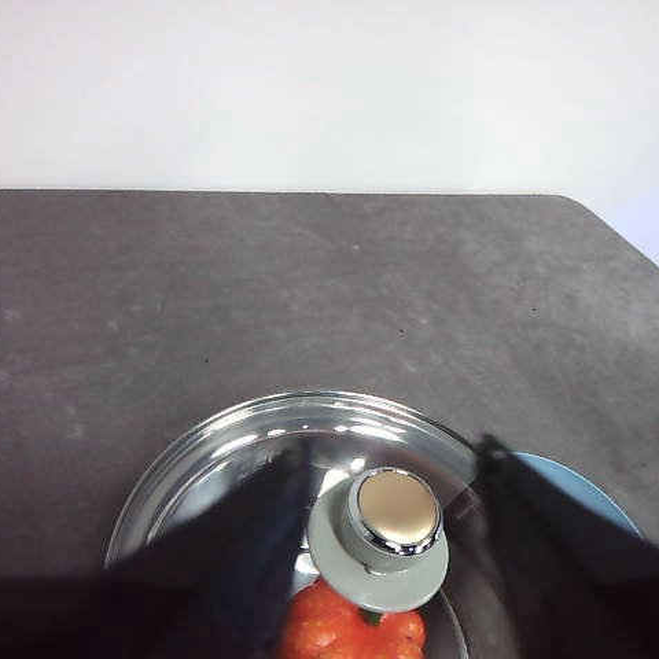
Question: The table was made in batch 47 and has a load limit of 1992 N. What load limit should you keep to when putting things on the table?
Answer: 1992 N

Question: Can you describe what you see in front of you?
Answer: A dark grey table with a rounded corner stands against a pale background. Near my gripper's dark fingers there is a shiny round piece of cookware with a gold-topped knob, and an orange-red item with a bit of green sits below the knob. Part of a round blue object shows to the right.

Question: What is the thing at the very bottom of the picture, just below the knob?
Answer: It is an orange-red item with a bit of green on it, which looks like a pumpkin or a pepper.

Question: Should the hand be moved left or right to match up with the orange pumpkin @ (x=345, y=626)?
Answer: left

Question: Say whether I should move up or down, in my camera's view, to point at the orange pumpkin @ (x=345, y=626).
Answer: down

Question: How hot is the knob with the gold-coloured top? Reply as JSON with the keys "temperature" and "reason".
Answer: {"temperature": null, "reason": "A photo can't show how hot the knob is."}

